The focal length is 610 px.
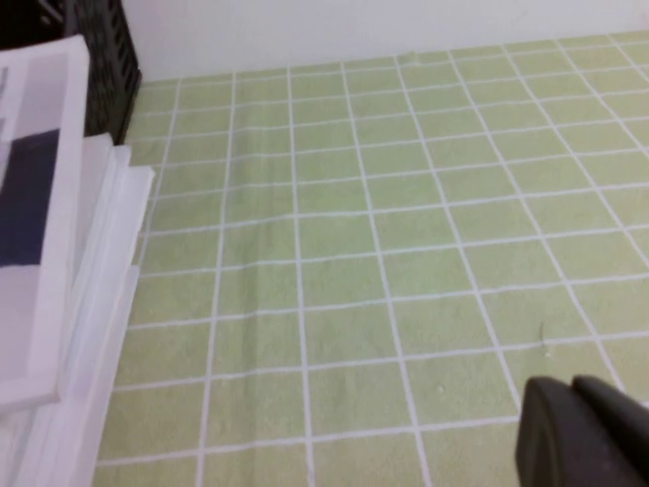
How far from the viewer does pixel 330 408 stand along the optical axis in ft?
0.859

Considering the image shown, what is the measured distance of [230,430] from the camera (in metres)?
0.257

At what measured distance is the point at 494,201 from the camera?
1.147 ft

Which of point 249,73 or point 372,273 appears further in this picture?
point 249,73

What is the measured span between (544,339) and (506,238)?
0.217 ft

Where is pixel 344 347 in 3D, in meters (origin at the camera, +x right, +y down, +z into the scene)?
(0.013, 0.045, 0.284)

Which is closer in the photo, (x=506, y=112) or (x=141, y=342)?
(x=141, y=342)

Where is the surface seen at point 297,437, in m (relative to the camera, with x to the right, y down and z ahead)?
(-0.008, 0.077, 0.253)

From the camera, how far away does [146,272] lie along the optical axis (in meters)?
0.327

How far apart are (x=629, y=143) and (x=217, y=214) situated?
0.256 metres

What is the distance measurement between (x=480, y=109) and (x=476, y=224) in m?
0.118

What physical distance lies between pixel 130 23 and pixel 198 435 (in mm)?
331

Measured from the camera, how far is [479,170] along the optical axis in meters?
0.370

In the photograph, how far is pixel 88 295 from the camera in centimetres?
21.9

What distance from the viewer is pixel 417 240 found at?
1.086 feet

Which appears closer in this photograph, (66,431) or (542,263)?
(66,431)

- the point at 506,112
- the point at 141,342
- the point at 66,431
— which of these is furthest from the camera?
the point at 506,112

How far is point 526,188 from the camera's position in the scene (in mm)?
356

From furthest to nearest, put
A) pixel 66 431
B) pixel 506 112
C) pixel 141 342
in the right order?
1. pixel 506 112
2. pixel 141 342
3. pixel 66 431

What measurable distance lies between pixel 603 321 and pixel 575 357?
0.027m

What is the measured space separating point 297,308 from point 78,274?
116 mm

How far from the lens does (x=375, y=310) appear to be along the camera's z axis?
0.298 m

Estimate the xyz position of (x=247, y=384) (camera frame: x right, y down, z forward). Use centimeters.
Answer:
(-3.1, 5.9, 27.3)
